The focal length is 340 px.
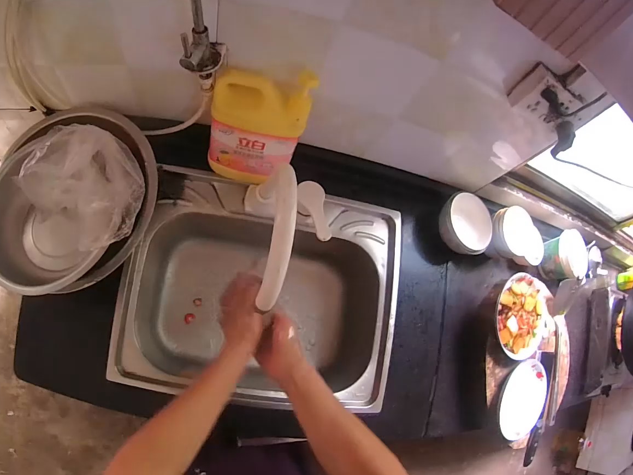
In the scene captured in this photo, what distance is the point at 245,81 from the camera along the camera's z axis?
0.426 m

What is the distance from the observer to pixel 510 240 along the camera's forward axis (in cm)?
68.6

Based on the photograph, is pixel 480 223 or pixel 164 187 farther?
pixel 480 223

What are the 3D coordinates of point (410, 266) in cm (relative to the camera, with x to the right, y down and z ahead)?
(20.0, 5.9, 69.0)

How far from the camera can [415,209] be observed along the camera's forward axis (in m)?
0.682

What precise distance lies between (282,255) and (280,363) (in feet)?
0.626

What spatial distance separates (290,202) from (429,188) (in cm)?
43.7

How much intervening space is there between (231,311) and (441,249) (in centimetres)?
47.7

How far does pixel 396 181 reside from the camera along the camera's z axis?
0.649 m

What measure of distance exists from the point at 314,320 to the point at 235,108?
50.4cm

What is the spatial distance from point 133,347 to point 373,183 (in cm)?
53.9

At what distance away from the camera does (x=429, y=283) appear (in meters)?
0.693

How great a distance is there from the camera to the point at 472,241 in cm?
67.3

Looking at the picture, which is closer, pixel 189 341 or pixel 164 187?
pixel 164 187

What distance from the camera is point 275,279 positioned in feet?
1.102

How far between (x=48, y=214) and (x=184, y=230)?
315 millimetres

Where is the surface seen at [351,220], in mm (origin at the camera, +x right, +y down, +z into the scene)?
(71, -34, 674)

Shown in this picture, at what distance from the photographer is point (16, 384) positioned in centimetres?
81.3

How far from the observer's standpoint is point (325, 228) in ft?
1.752

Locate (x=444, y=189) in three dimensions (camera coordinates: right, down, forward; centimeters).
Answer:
(27.9, -10.2, 68.2)
